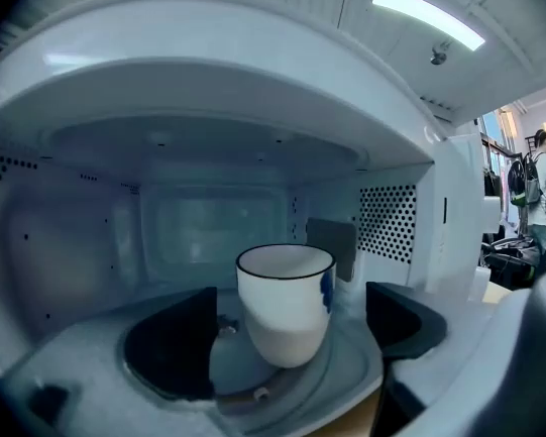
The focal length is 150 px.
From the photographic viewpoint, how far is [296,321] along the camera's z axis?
91mm

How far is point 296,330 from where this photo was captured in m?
0.09

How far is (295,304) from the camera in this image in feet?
0.29

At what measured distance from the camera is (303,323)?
0.301 feet

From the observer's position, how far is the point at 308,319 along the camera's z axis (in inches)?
3.62
